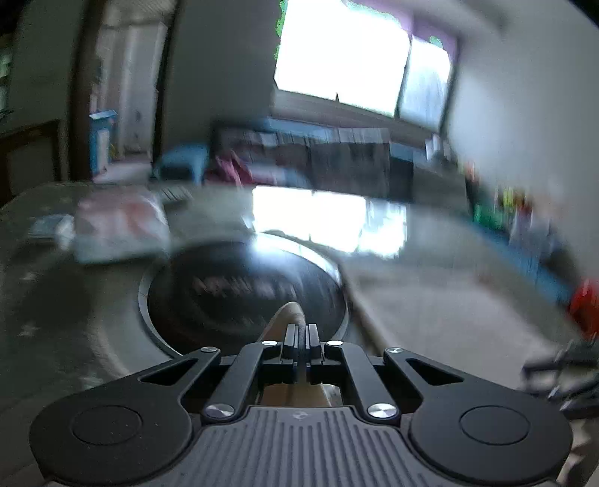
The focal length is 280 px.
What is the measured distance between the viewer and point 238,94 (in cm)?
163.0

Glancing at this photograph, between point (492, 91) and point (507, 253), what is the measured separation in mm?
1728

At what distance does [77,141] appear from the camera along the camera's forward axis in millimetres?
1474

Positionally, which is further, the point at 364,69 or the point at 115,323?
the point at 364,69

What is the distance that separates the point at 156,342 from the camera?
21.1 cm

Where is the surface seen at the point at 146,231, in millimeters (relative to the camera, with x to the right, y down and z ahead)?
(-180, -37, 289)

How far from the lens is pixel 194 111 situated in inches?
63.56

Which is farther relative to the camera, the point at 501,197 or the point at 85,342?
the point at 501,197

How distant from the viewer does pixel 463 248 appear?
22.24 inches

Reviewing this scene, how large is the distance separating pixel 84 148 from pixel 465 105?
12.078 ft

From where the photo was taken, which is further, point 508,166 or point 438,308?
point 508,166

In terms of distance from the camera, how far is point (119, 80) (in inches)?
101.87

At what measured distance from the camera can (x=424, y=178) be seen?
6.589 feet

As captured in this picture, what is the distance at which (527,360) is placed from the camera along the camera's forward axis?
0.851 feet

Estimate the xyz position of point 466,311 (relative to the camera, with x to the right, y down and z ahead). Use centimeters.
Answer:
(23.6, 6.7, 33.7)

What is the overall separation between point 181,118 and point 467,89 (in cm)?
287.2

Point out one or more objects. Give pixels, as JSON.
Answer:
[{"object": "cream garment", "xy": [285, 318]}]

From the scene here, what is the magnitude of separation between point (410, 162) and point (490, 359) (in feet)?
6.829
